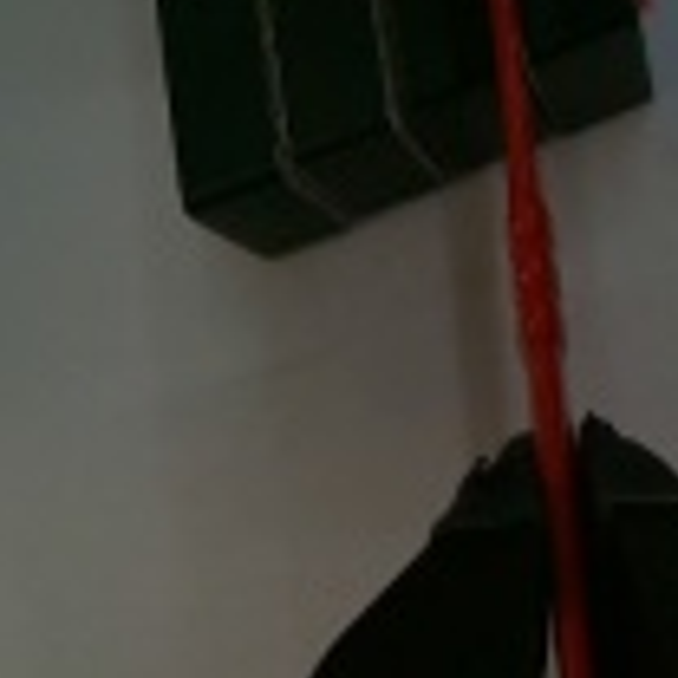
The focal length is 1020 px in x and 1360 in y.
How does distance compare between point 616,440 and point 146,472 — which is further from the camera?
point 146,472

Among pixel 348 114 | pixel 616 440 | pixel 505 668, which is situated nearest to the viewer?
pixel 505 668

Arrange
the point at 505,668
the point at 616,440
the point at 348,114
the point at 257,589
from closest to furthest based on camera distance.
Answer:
the point at 505,668 < the point at 616,440 < the point at 348,114 < the point at 257,589

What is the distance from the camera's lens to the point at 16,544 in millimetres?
257

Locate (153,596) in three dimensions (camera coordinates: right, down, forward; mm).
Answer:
(-41, 44, 240)

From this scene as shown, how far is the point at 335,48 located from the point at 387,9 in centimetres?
1.1

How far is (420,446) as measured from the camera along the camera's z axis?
8.59 inches

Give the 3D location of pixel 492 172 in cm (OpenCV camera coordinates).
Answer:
(3.3, -2.7, 21.8)

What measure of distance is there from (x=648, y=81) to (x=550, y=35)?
0.100ft

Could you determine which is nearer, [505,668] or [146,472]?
[505,668]

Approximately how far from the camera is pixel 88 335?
0.836 feet

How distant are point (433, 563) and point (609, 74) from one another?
112 mm

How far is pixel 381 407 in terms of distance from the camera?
22.3cm

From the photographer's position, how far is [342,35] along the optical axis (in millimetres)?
188

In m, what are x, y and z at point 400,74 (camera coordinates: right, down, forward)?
(0.011, -0.035, 0.184)

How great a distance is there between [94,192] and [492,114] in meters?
0.109

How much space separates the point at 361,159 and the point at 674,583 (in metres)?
0.115

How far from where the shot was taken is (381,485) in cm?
22.1

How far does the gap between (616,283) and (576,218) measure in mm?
13

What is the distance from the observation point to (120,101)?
0.848 feet

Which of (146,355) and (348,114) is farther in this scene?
(146,355)

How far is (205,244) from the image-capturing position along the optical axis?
245 millimetres

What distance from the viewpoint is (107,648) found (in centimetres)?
24.4
